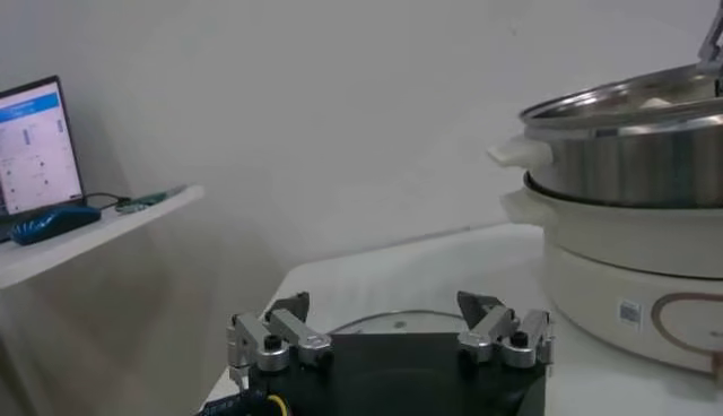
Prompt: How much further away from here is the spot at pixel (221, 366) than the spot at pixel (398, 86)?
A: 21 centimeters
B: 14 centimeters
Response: A

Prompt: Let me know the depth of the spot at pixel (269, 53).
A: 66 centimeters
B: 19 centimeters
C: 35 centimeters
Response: A

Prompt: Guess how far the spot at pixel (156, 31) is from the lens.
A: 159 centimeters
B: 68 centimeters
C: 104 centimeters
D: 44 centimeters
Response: B

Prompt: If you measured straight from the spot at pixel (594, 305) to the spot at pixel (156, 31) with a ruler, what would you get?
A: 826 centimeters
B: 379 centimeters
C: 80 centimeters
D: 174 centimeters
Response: C

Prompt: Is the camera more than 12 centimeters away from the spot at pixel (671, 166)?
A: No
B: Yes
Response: B

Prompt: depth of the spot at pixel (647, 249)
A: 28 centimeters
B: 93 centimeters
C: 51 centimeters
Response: A

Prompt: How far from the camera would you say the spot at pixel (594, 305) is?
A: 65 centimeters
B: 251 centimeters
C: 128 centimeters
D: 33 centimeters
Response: D

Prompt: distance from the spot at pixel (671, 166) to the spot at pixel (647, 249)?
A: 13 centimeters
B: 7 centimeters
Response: B

